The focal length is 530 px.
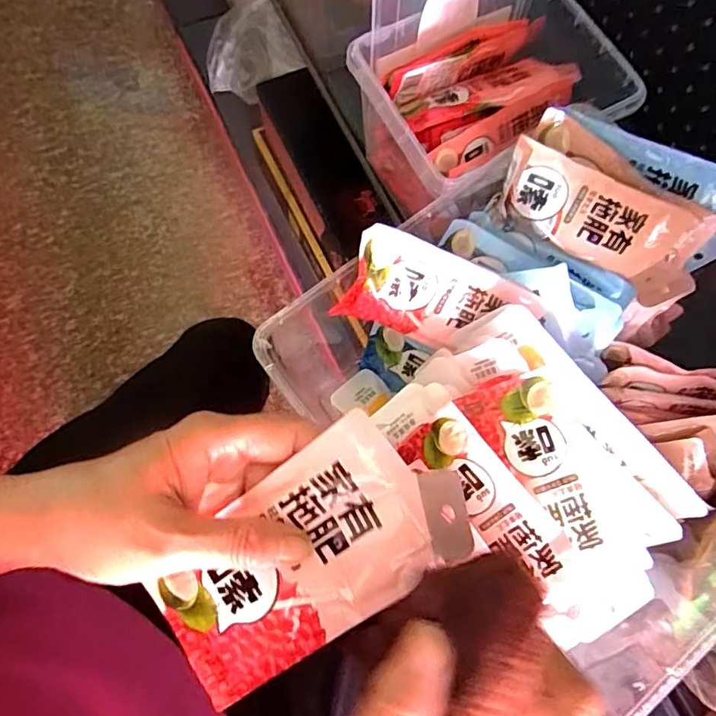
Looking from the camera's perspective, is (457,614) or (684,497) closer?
(457,614)

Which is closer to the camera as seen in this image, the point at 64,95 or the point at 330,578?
the point at 330,578

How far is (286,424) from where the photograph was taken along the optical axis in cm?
23.0

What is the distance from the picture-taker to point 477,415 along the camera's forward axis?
0.350 meters

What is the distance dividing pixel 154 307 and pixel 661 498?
0.935 metres

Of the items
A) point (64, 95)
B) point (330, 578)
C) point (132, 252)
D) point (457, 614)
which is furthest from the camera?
point (64, 95)

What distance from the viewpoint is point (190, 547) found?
0.202 metres

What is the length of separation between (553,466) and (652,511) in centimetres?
9.2

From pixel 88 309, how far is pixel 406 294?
34.32 inches

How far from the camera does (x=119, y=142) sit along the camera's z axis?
3.791 feet

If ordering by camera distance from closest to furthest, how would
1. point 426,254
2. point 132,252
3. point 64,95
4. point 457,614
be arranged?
point 457,614, point 426,254, point 132,252, point 64,95

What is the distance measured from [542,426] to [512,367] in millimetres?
42

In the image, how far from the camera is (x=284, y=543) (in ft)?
0.723

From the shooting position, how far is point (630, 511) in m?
0.365

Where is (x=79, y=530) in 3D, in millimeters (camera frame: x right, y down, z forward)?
(-105, 65, 198)

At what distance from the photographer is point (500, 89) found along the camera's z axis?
0.447 metres

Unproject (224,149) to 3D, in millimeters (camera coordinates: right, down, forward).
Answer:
(-289, -452, 1161)

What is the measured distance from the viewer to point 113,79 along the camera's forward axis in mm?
1219

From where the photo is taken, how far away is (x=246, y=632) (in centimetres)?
23.4

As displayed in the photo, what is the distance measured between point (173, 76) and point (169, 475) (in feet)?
4.115

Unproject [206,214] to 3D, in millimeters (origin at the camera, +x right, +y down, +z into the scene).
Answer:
(-318, -301, 1121)

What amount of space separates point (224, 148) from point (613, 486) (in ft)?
3.530
